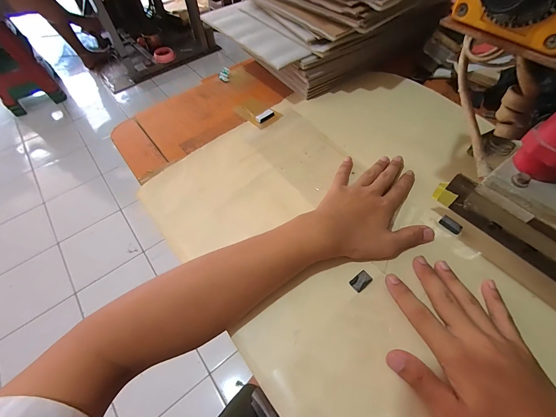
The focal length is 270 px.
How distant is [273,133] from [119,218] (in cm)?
139.6

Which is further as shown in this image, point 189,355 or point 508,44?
point 189,355

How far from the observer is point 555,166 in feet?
0.617

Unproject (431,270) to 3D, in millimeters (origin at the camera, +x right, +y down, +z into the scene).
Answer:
(159, 64, 276)

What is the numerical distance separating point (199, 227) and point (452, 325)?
0.943ft

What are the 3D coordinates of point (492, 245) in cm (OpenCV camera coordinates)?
(23.8, 4.1, 29.7)

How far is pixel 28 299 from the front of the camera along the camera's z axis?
134.5cm

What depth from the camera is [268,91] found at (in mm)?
503

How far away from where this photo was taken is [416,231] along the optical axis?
29.9 centimetres

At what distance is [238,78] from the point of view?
0.533 m

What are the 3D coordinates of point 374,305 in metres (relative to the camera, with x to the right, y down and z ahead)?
(0.097, 0.097, 0.269)

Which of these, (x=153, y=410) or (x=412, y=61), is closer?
(x=412, y=61)

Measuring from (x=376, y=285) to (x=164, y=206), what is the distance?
0.283 meters

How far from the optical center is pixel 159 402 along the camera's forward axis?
944 millimetres

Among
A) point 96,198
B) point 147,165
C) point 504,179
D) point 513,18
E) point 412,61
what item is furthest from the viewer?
point 96,198

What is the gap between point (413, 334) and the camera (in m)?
0.247

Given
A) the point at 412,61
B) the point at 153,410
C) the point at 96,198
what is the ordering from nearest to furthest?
the point at 412,61, the point at 153,410, the point at 96,198

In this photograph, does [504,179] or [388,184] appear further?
[388,184]

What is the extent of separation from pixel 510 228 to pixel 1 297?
6.239ft

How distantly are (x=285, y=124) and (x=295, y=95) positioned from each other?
0.092m

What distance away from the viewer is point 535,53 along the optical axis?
162 millimetres

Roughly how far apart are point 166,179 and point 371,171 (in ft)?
0.939

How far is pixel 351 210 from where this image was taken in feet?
0.956
